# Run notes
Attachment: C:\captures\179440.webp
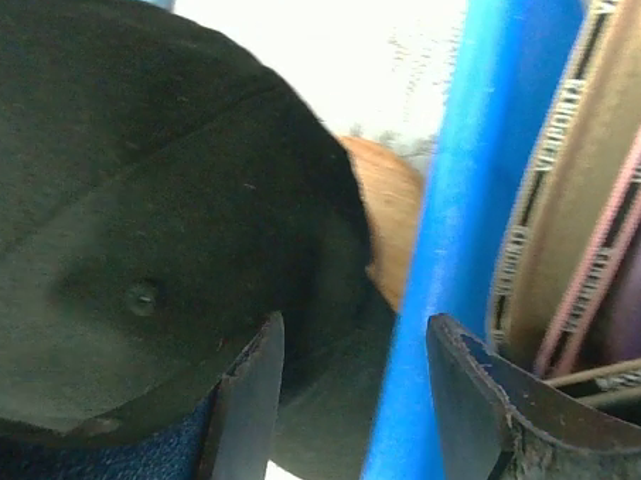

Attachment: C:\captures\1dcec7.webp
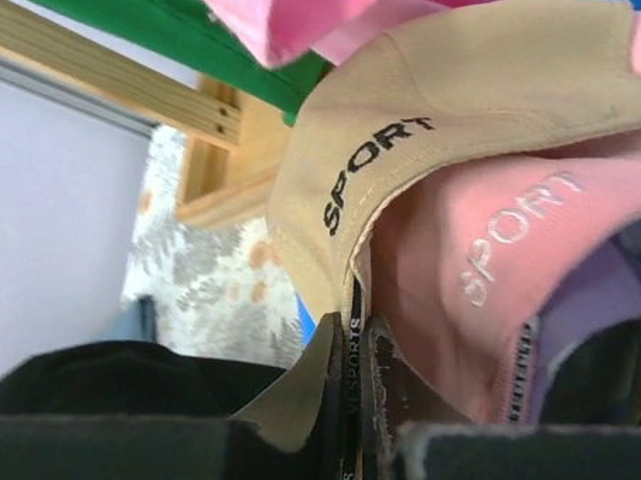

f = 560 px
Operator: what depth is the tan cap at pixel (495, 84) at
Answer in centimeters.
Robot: Around 17.6 centimeters.
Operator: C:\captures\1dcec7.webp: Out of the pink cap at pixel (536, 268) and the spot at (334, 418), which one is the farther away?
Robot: The pink cap at pixel (536, 268).
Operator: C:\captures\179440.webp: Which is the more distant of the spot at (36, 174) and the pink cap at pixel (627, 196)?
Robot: The spot at (36, 174).
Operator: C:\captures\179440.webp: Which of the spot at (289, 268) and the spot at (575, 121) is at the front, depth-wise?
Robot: The spot at (575, 121).
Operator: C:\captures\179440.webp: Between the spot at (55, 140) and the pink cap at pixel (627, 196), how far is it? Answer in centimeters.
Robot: Around 15.3 centimeters.
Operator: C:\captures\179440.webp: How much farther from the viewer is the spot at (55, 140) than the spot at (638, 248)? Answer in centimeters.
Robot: Around 4.5 centimeters.
